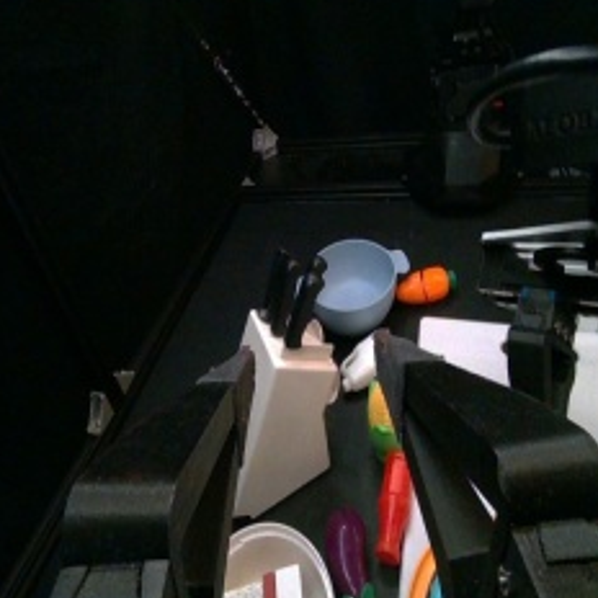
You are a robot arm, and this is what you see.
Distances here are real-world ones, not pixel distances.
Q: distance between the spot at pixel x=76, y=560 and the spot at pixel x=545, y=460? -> 3.3 inches
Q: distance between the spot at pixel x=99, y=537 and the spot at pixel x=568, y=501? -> 3.2 inches
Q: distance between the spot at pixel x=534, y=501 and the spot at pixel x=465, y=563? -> 1.4 inches
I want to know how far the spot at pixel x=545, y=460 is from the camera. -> 2.8 inches
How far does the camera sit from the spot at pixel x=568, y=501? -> 2.8 inches
